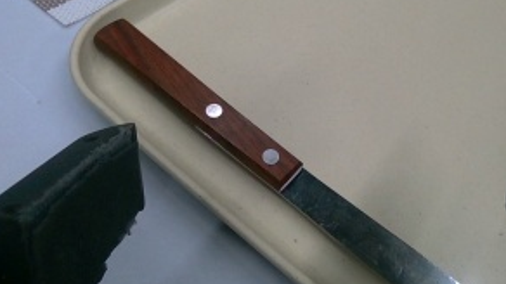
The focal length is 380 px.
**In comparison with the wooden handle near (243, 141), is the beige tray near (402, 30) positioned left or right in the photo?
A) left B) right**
B)

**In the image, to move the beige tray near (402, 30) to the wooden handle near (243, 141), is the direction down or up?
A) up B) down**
B)

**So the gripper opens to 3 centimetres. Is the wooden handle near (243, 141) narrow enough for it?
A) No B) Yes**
B)

